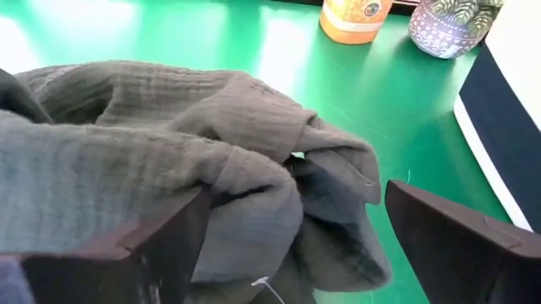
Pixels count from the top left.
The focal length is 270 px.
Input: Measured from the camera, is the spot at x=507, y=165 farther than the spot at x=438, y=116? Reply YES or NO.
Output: NO
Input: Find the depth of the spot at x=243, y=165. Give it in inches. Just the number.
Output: 4.1
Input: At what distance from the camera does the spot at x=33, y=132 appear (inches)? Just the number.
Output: 4.0
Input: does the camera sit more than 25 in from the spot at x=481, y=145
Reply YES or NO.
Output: NO
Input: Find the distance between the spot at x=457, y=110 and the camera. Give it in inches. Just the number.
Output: 12.4
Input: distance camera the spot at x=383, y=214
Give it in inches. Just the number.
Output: 9.6
